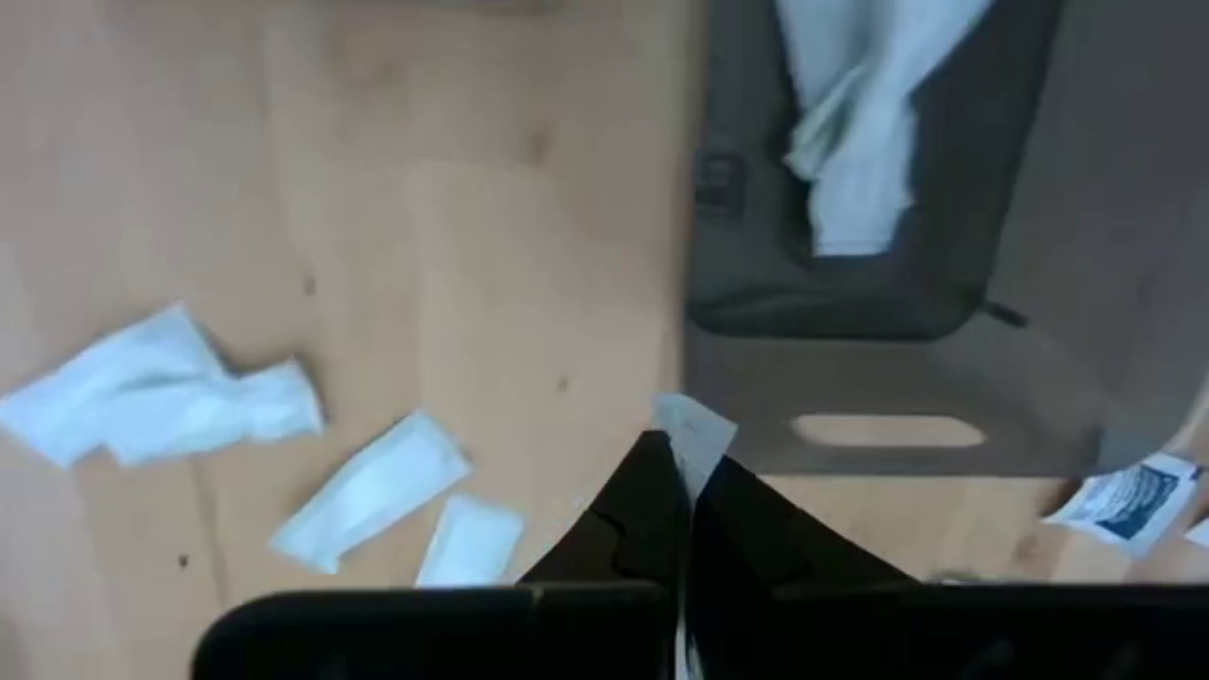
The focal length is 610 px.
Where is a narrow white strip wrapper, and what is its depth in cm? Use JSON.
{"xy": [405, 469], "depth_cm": 25.0}
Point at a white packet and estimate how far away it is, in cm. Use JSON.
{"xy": [1126, 503], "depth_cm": 26.8}
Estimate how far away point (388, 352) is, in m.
0.23
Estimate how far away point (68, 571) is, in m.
0.26
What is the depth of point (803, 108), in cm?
19.6
